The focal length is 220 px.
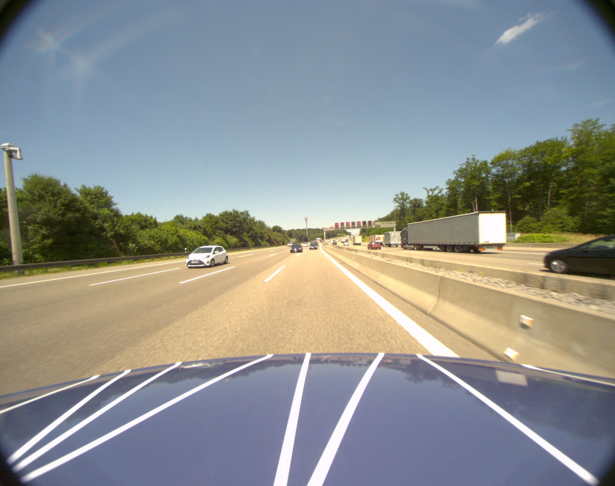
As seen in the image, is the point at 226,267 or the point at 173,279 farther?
the point at 226,267

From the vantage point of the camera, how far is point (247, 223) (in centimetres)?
7986

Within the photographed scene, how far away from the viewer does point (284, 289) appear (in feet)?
25.6

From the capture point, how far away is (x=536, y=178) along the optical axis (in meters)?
64.8

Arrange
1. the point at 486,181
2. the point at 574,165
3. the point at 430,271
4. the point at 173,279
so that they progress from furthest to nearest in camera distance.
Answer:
the point at 486,181 > the point at 574,165 > the point at 173,279 > the point at 430,271

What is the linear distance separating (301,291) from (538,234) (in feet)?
121

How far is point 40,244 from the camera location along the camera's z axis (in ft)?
59.7

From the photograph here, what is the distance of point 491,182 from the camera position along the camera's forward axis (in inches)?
2760

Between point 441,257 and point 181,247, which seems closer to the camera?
point 441,257

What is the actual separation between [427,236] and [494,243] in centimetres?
992

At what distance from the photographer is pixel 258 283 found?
901cm

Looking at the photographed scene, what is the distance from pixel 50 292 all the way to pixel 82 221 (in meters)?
18.6

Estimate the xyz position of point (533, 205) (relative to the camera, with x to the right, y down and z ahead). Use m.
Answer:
(73.31, -12.94, 70.33)

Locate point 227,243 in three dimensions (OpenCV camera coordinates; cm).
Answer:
(-2117, -49, 5614)

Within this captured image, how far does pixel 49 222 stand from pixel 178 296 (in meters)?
22.9

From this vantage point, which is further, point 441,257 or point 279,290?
point 441,257

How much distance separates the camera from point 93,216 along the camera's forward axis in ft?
80.7

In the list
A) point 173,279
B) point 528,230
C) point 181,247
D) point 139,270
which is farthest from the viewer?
point 181,247

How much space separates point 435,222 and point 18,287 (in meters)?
34.0

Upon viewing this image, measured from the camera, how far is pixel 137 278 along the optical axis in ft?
37.0

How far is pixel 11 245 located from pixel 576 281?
33816 mm

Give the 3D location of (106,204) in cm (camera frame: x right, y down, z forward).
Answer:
(-2466, -496, 2634)

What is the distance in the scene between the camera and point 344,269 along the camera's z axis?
12730 millimetres
